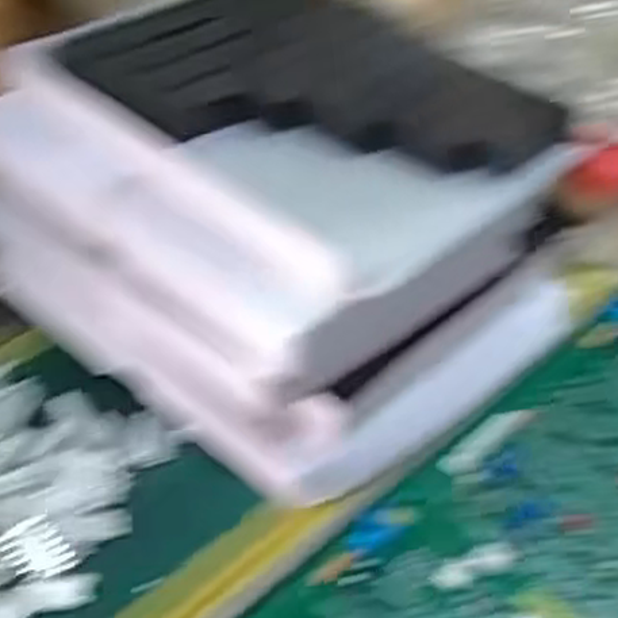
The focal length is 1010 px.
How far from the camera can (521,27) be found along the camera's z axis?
21.63 inches

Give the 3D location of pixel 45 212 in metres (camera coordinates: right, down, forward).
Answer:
(-0.112, -0.041, 0.439)

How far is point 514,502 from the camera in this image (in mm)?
421

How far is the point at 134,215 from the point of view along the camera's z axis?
0.401 m

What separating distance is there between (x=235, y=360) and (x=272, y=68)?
0.488 ft

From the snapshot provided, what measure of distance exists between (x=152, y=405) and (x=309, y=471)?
0.085 meters

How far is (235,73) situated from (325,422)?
0.164 metres

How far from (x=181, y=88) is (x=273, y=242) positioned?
106mm

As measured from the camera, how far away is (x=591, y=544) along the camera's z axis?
0.406m

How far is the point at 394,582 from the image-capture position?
399 millimetres

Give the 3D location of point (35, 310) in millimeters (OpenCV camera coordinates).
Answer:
(-128, 1, 480)

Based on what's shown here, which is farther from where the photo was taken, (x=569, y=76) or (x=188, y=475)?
(x=569, y=76)

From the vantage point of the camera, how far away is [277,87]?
0.454m

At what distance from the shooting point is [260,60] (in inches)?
18.40

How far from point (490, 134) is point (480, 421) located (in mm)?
129

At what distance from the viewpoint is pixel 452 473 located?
16.96 inches

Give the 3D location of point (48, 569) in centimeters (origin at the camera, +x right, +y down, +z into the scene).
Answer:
(-10.3, 10.4, 39.9)

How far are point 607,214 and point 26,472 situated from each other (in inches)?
12.36

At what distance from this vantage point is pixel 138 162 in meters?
0.410
